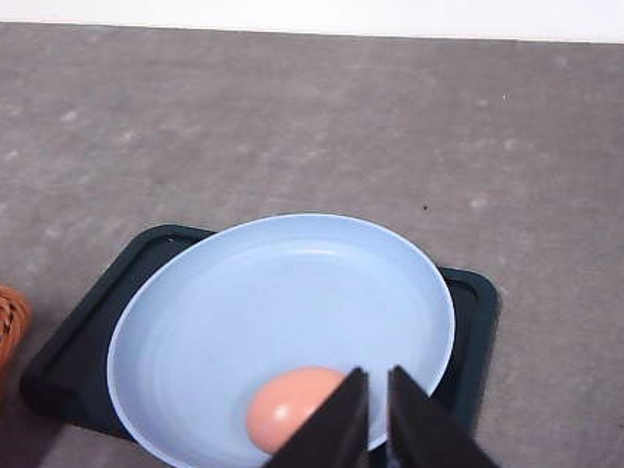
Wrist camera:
Operator: Please tell me the depth of pixel (77, 65) as seen from the camera. No need to be exact.
Robot: Estimated at 76 cm.
Operator: What's the depth to pixel (79, 155)? No need to be exact.
Robot: I'd estimate 62 cm.
Operator: From where this photo was taken, how far away is pixel (463, 458)? No need to be exact.
Robot: I'd say 9 cm.
Operator: Looking at this photo, what's the depth of pixel (362, 58)? No need to be exact.
Robot: Depth: 71 cm.
